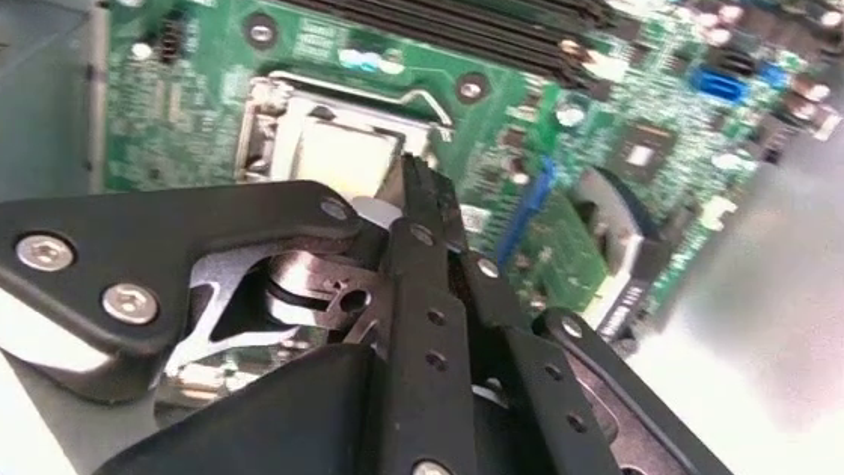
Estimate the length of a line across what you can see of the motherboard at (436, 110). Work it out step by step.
Real size ~ 26.3 cm
Opposite edges: (97, 110), (834, 110)
Size in pixels = 834 - 97 = 737 px
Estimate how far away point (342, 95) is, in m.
0.21
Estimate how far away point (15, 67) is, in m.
0.16
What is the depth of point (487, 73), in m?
0.21
